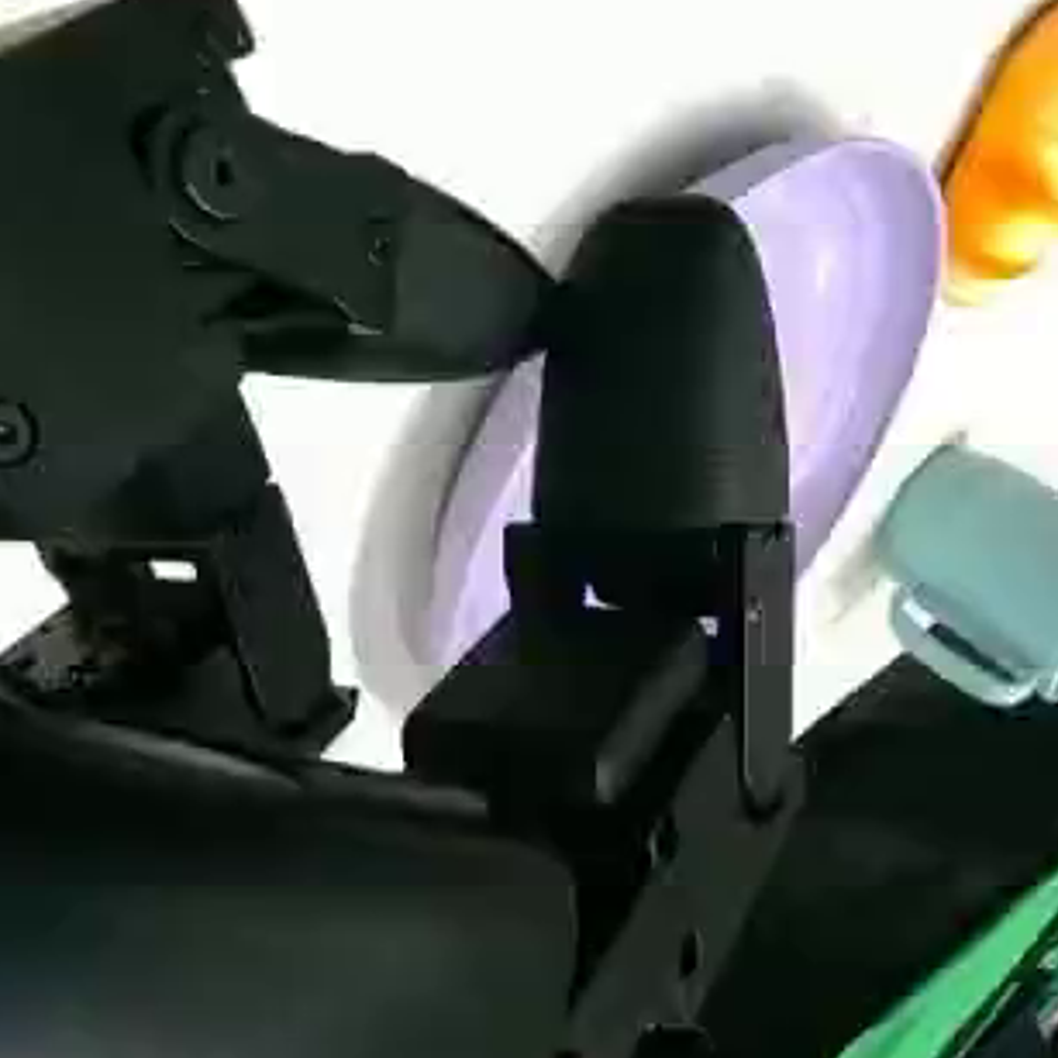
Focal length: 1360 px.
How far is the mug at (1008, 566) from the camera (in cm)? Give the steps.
Real span ~ 8.7 cm
Opposite edges: (948, 679), (1049, 490)
Apparent span = sqrt((1049 - 948)**2 + (679 - 490)**2) = 214 px
Distance = focal length * real span / apparent span = 1360 * 8.7 / 214 = 55.3 cm
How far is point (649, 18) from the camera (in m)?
0.273
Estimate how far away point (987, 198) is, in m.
0.414
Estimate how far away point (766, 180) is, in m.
0.291
